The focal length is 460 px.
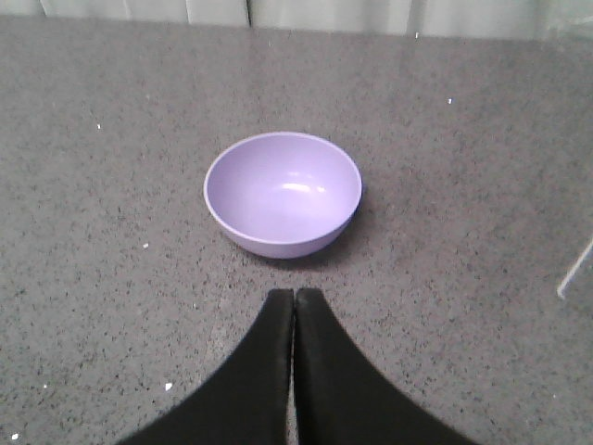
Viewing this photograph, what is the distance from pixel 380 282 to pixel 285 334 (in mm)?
308

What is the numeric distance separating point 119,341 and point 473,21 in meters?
0.621

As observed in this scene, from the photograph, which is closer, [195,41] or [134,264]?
[134,264]

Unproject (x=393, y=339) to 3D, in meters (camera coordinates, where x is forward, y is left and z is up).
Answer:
(0.354, -0.076, -0.101)

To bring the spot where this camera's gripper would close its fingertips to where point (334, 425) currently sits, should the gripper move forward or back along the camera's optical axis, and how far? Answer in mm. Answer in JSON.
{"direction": "back", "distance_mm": 59}

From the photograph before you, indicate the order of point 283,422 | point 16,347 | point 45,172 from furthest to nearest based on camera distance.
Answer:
point 45,172, point 16,347, point 283,422

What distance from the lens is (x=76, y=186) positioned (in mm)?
470

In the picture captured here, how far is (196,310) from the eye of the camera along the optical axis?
0.373 m

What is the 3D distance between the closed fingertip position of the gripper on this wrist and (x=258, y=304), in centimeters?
26.1

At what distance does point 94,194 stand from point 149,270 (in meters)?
0.118

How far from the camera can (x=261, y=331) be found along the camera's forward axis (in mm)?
92

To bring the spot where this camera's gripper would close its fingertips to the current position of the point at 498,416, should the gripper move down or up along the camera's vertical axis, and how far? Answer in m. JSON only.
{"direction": "down", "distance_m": 0.113}

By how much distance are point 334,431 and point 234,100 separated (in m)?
0.539

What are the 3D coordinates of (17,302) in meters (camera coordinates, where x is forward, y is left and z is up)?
(0.381, 0.229, -0.078)

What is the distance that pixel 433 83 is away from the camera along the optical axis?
58.8 cm

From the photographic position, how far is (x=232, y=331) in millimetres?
360

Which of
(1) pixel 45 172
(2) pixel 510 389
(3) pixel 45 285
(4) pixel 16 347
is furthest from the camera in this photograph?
(1) pixel 45 172

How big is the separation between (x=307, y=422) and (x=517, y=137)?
1.670ft

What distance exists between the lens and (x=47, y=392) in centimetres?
33.1

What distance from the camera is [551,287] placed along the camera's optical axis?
0.384 m

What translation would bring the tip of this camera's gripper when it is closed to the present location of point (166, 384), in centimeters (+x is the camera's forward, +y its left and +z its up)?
(21.4, 9.3, -9.8)

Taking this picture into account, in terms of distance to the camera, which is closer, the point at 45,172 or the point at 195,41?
the point at 45,172

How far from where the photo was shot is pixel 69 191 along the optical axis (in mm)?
466

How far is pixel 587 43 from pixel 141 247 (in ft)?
2.142

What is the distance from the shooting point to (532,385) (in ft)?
1.083

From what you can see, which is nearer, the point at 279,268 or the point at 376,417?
the point at 376,417

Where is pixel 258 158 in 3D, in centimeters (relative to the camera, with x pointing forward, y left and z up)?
(43.3, 3.4, 4.7)
